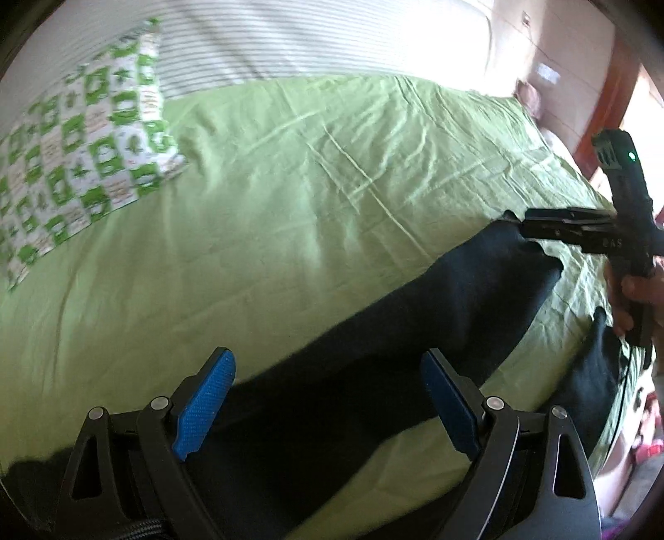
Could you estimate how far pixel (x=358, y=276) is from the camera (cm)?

about 21.3 centimeters

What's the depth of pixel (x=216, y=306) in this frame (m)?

about 0.183 meters

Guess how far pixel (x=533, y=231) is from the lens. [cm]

about 17.1 centimeters

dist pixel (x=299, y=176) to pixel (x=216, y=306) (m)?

about 0.167 meters

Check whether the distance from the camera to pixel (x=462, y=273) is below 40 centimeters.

yes

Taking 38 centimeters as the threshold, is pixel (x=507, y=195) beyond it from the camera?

no

